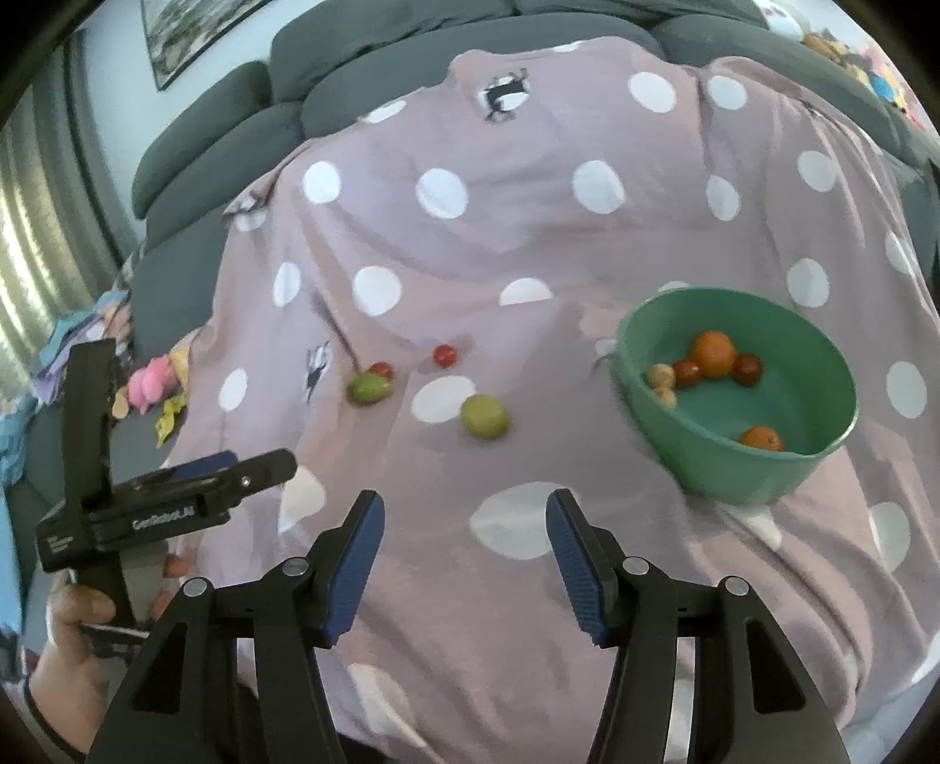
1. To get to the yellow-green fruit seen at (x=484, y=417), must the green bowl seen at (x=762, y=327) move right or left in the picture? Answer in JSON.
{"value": "left"}
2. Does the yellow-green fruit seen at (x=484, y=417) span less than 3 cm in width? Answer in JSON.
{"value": false}
